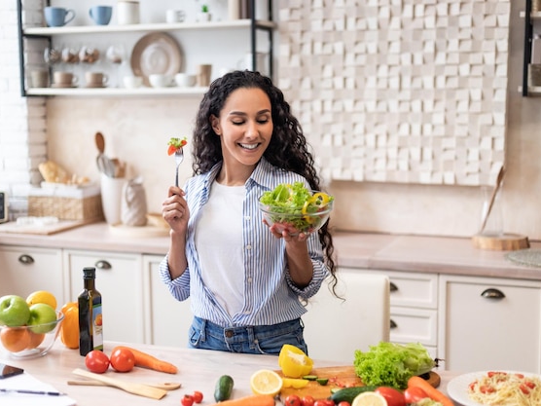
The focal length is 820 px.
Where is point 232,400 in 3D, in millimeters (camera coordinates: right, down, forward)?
(-87, 448, 1851)

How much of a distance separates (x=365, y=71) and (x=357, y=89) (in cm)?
9

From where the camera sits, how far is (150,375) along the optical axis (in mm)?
2067

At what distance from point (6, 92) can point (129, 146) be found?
2.45ft

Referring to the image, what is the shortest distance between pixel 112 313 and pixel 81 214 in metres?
0.69

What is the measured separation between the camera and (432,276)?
3376 millimetres

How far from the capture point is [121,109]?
451 centimetres

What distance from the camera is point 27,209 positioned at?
4.49 meters

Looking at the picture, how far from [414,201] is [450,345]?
87cm

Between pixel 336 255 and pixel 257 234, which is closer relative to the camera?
pixel 257 234

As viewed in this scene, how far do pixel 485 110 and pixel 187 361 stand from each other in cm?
215

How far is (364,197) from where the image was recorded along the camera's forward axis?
13.5ft

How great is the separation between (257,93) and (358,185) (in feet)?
6.22

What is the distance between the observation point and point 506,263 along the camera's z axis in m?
3.30

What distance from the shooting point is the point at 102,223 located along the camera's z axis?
4.46 meters

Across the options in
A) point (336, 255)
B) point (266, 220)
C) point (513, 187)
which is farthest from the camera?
point (513, 187)

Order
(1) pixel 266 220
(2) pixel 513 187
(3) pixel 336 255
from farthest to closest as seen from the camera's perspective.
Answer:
(2) pixel 513 187 → (3) pixel 336 255 → (1) pixel 266 220

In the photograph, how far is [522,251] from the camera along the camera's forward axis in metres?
3.46

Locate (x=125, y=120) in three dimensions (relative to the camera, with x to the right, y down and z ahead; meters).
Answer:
(-0.80, -0.46, 4.51)

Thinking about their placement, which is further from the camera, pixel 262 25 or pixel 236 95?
pixel 262 25

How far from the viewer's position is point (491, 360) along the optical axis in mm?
3360

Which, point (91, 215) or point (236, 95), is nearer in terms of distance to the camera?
point (236, 95)

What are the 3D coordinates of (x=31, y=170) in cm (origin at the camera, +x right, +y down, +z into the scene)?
(-133, -18, 455)
